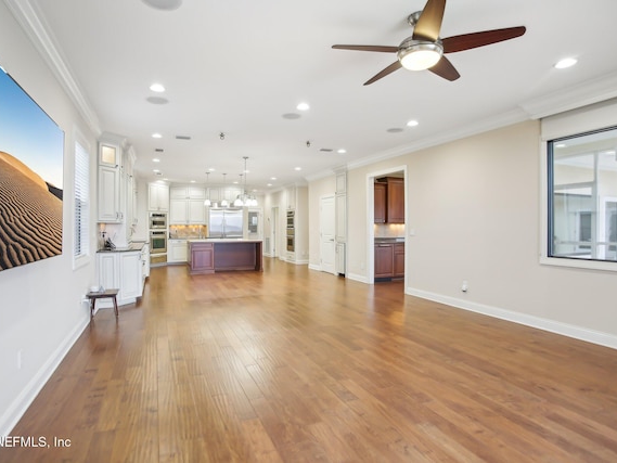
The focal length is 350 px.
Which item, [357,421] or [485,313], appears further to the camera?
[485,313]

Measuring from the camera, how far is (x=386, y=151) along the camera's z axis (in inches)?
283

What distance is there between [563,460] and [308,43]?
11.1 ft

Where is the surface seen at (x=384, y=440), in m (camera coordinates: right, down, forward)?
(0.46, 1.27, 2.13)

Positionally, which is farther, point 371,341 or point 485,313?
point 485,313

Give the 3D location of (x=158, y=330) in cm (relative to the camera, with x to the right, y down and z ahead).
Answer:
(-186, 122, 427)

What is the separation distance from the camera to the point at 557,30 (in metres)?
2.87

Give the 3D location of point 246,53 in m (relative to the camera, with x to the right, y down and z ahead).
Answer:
(-0.56, -1.61, 3.15)

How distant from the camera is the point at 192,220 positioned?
1215 centimetres

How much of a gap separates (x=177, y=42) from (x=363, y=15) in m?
1.56

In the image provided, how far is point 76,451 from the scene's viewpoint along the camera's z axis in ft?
6.36

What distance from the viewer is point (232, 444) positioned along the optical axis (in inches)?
80.7

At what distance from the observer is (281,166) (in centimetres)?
889

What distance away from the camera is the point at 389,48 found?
253cm

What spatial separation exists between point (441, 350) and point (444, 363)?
369mm

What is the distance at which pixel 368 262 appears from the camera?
7966mm

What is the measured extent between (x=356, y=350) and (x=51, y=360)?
2831mm

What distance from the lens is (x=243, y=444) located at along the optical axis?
80.8 inches

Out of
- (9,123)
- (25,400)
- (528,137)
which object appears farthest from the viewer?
(528,137)

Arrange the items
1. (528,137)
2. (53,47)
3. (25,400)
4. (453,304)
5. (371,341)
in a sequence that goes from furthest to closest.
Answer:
1. (453,304)
2. (528,137)
3. (371,341)
4. (53,47)
5. (25,400)

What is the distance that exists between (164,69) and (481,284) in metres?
5.07

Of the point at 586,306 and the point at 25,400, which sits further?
the point at 586,306

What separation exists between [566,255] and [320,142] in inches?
161
